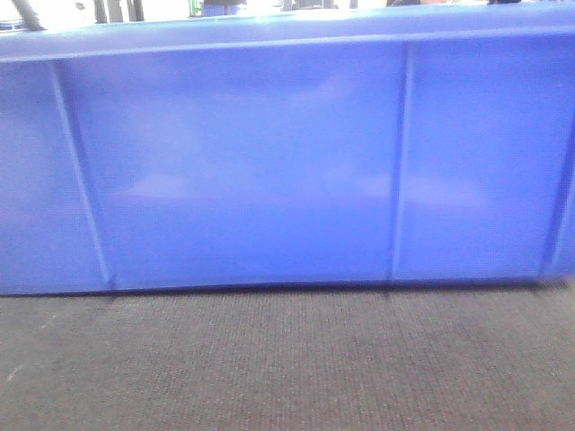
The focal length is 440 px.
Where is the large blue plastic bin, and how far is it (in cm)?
(385, 144), 26.1 cm
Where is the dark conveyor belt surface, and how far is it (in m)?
(494, 356), 0.255 m
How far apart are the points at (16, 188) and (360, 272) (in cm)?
23.1
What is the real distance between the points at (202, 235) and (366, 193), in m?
0.109
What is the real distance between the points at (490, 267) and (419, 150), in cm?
10.0
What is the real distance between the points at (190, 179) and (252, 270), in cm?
7.7
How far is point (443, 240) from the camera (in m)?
0.292
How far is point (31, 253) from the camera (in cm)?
30.2
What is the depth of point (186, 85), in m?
0.250
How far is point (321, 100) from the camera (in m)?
0.251
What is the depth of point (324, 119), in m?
0.255
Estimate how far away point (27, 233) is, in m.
0.296
